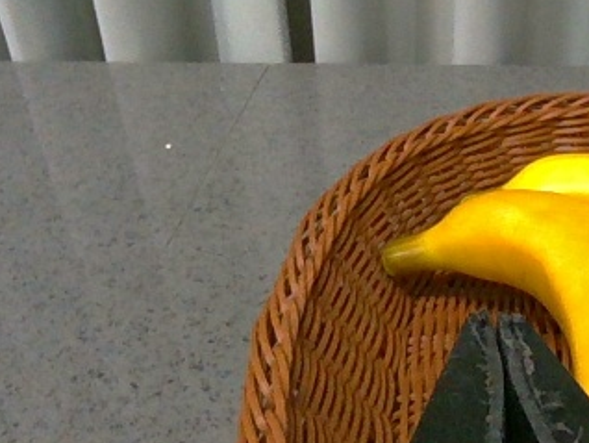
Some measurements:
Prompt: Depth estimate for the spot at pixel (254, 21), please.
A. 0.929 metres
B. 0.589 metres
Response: B

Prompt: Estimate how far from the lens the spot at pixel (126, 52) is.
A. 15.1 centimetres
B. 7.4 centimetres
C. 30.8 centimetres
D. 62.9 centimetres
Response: D

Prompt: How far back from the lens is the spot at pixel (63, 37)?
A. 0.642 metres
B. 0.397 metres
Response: A

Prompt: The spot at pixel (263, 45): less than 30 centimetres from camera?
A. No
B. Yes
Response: A

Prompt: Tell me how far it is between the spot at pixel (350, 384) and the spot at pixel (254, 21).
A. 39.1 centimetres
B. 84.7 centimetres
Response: A

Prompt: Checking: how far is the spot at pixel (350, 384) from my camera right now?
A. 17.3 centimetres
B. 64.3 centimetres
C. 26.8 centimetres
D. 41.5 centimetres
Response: C

